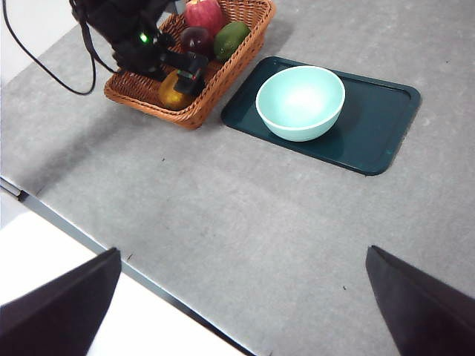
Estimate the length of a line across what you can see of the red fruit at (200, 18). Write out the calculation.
Actual span ≈ 6.9 cm
Opposite edges: (185, 18), (223, 18)
Apparent span = 223 - 185 = 38 px
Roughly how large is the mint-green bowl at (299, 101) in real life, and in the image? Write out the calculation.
Actual span ≈ 11.6 cm
Opposite edges: (256, 103), (342, 103)
Apparent span = 342 - 256 = 86 px
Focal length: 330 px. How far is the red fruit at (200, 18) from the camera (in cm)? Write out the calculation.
Depth = focal length * actual span / apparent span = 330 * 6.9 / 38 = 59.9 cm
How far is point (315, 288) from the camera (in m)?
0.375
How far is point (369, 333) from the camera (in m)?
0.342
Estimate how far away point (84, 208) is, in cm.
50.6
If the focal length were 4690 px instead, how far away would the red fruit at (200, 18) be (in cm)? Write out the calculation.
Depth = focal length * actual span / apparent span = 4690 * 6.9 / 38 = 851.6 cm
